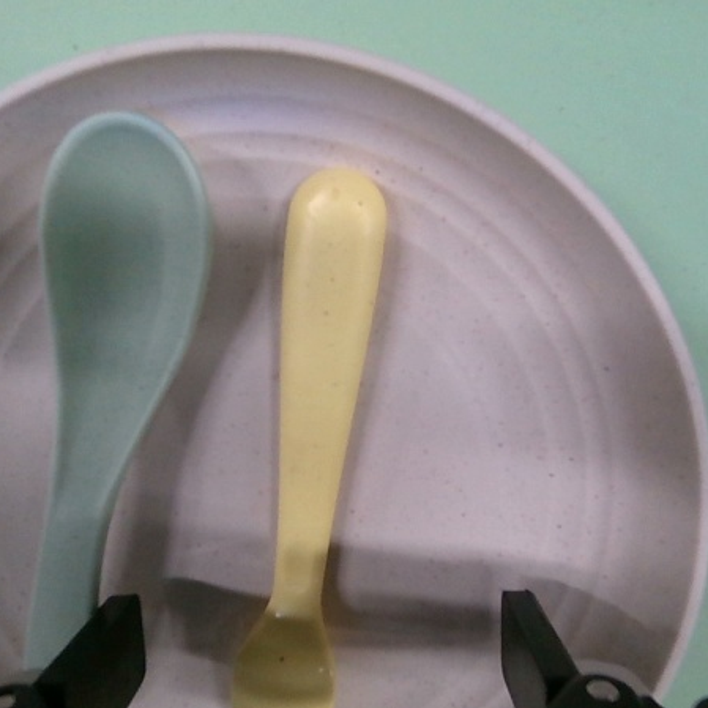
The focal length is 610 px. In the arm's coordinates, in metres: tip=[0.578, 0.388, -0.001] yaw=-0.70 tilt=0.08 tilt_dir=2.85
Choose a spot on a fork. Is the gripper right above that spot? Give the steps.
Fork: pixel (284, 670)
Spot straight below the gripper: (323, 603)
Gap right in the picture ~ -0.008 m
Gap up in the picture ~ -0.008 m
Picture right, in the arm's axes = (cos(yaw), sin(yaw)) = (cos(-0.70), sin(-0.70)) = (0.765, -0.644)
Picture up, in the arm's axes = (-sin(yaw), cos(yaw)) = (0.644, 0.765)
Move = gap right * picture right + gap up * picture up = -0.008 * (0.765, -0.644) + (-0.008) * (0.644, 0.765) = (-0.011, -0.001) m
Target = tip + move = (0.578, 0.388) + (-0.011, -0.001) = (0.567, 0.387) m
Distance to move = sqrt((-0.011)**2 + (-0.001)**2) = 0.011 m
Lined up (within 0.02 m)? 0.011 < 0.02, so yes
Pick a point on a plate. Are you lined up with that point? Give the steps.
Plate: pixel (529, 453)
Spot straight below the gripper: (323, 603)
Gap right in the picture ~ 0.052 m
Gap up in the picture ~ 0.042 m
Picture right, in the arm's axes = (cos(yaw), sin(yaw)) = (cos(-0.70), sin(-0.70)) = (0.765, -0.644)
Picture up, in the arm's axes = (-sin(yaw), cos(yaw)) = (0.644, 0.765)
Move = gap right * picture right + gap up * picture up = 0.052 * (0.765, -0.644) + 0.042 * (0.644, 0.765) = (0.067, -0.001) m
Target = tip + move = (0.578, 0.388) + (0.067, -0.001) = (0.645, 0.387) m
Distance to move = sqrt(0.067**2 + (-0.001)**2) = 0.067 m
Lined up (within 0.02 m)? 0.067 >= 0.02, so no
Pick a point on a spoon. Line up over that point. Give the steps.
Spoon: pixel (126, 229)
Spot straight below the gripper: (323, 603)
Gap right in the picture ~ -0.039 m
Gap up in the picture ~ 0.097 m
Picture right, in the arm's axes = (cos(yaw), sin(yaw)) = (cos(-0.70), sin(-0.70)) = (0.765, -0.644)
Picture up, in the arm's axes = (-sin(yaw), cos(yaw)) = (0.644, 0.765)
Move = gap right * picture right + gap up * picture up = -0.039 * (0.765, -0.644) + 0.097 * (0.644, 0.765) = (0.033, 0.099) m
Target = tip + move = (0.578, 0.388) + (0.033, 0.099) = (0.611, 0.487) m
Distance to move = sqrt(0.033**2 + 0.099**2) = 0.104 m
Lined up already (within 0.02 m)? 0.104 >= 0.02, so no
